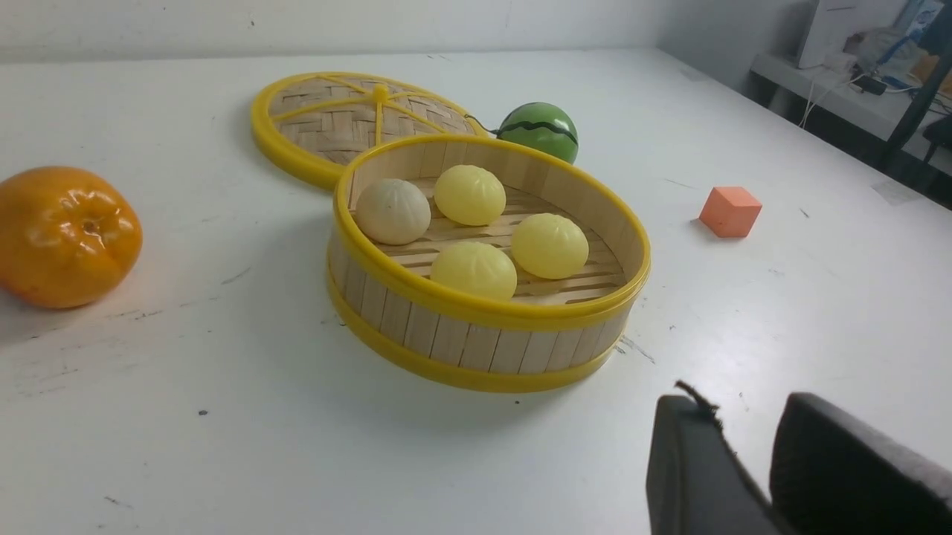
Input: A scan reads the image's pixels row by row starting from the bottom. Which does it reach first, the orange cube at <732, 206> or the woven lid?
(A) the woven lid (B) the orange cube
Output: B
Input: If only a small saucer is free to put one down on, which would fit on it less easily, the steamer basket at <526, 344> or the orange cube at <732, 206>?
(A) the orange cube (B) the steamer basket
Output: B
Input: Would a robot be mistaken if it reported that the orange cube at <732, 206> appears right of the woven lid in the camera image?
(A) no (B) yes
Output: A
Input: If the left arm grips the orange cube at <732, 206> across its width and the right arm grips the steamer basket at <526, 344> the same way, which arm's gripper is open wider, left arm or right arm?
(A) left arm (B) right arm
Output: B
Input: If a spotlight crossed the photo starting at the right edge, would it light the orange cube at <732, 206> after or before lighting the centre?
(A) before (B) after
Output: A
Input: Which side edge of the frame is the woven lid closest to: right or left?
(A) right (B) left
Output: B
